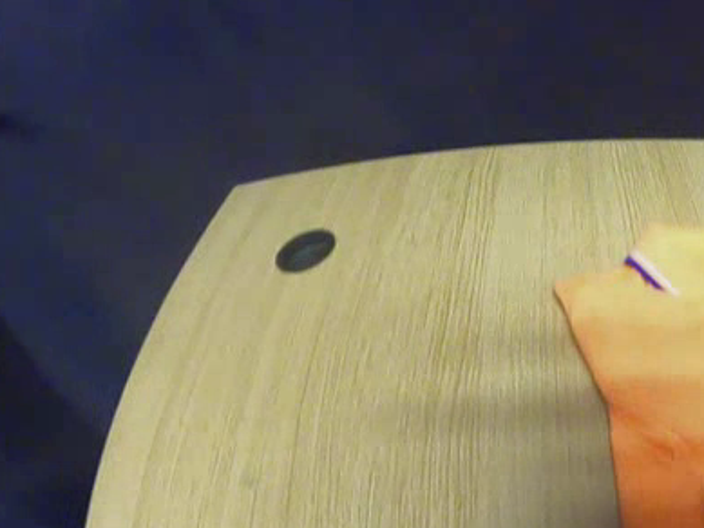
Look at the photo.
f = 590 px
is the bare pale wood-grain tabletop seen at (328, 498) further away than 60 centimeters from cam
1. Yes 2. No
2.
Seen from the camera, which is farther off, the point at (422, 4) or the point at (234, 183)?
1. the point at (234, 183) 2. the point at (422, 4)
1.
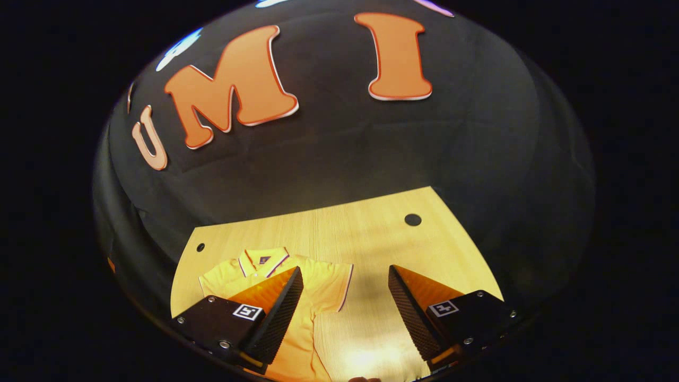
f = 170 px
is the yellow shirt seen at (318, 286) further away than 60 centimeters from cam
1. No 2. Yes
1.
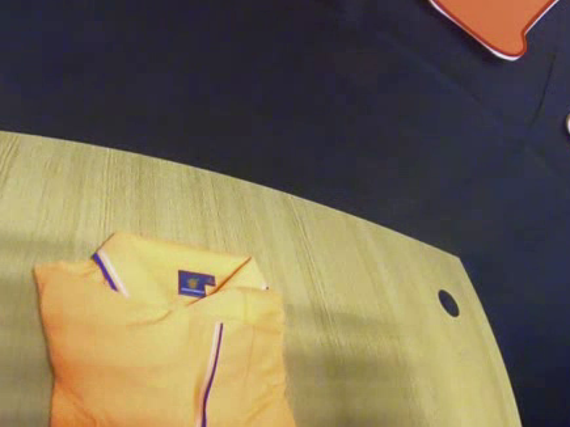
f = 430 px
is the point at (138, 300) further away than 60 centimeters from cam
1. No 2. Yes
1.
